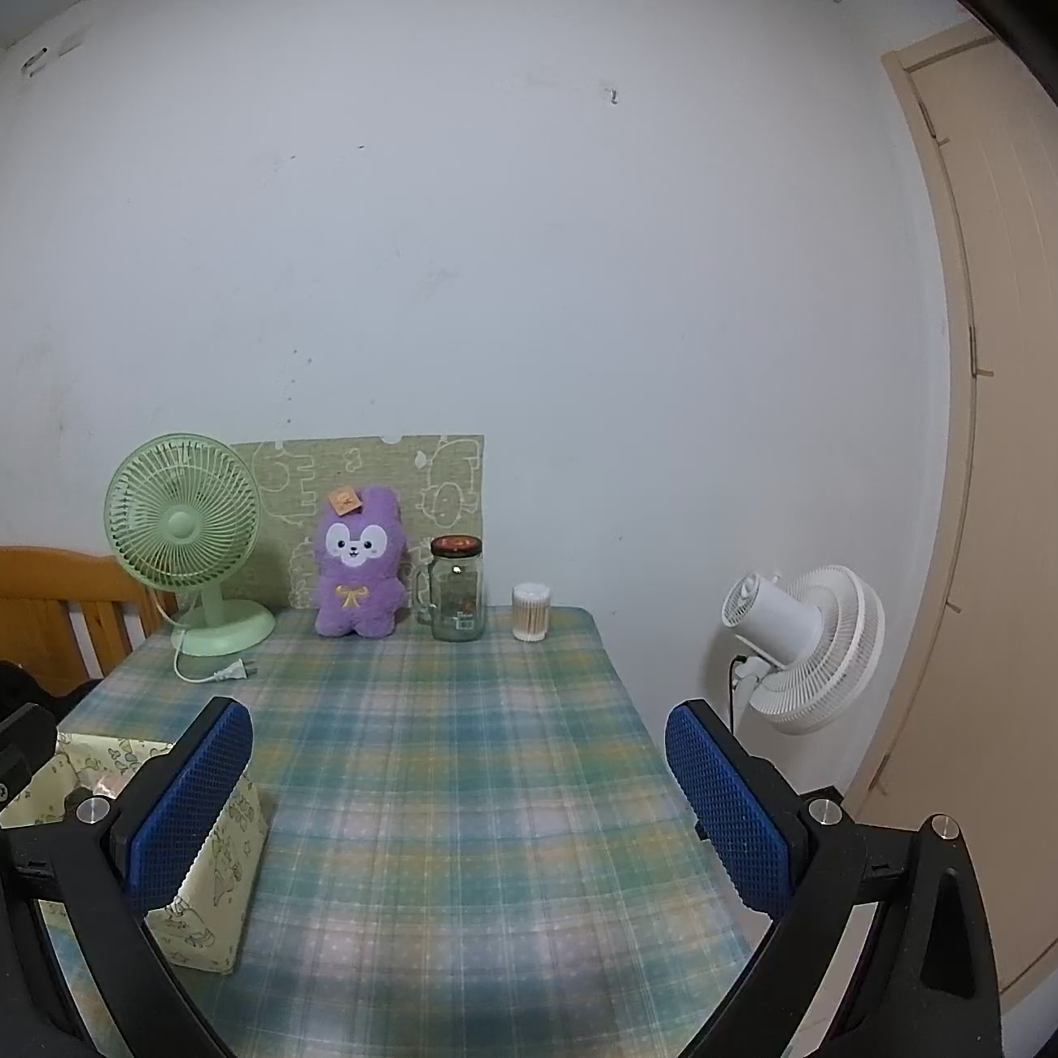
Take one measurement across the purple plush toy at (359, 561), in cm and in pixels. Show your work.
True size ≈ 12.6 cm
Endpoints: (316, 563), (400, 561)
Apparent size = √((400 - 316)² + (563 - 561)²) = 84 px
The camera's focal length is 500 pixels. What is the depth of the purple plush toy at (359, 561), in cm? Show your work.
Distance from the camera = focal length · true size / apparent size = 500 · 12.6 / 84 = 75.0 cm
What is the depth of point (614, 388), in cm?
72.5
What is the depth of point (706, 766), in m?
0.085
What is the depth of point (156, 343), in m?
0.678
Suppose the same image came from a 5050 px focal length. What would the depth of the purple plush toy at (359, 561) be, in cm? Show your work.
Distance from the camera = focal length · true size / apparent size = 5050 · 12.6 / 84 = 757.5 cm
